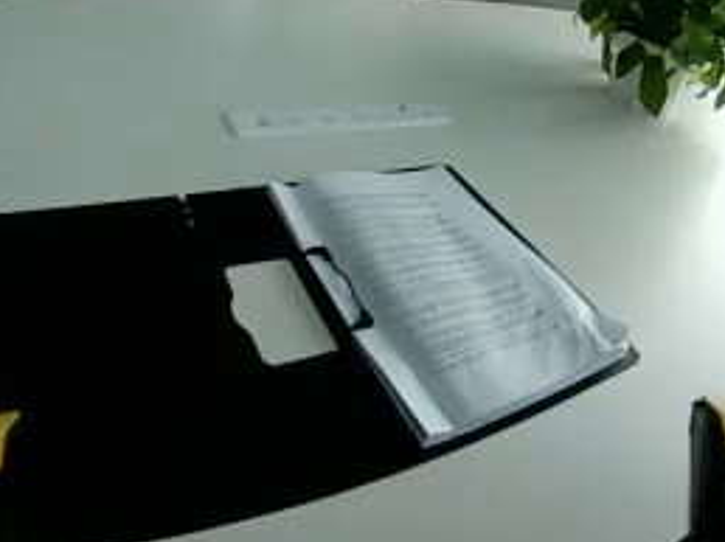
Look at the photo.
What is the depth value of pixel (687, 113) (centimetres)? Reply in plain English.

The distance between the lens and pixel (687, 113) is 99.3 centimetres.

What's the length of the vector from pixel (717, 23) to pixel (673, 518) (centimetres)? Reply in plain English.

Pixel (717, 23) and pixel (673, 518) sit about 77.8 centimetres from each other.

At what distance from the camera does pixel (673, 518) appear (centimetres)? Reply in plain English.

The camera sees pixel (673, 518) at a depth of 35.1 centimetres.

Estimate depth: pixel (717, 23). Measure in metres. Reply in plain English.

The depth of pixel (717, 23) is 0.763 metres.

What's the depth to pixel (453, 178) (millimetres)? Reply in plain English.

The z-distance from the camera to pixel (453, 178) is 646 millimetres.

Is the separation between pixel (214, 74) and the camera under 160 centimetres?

Yes

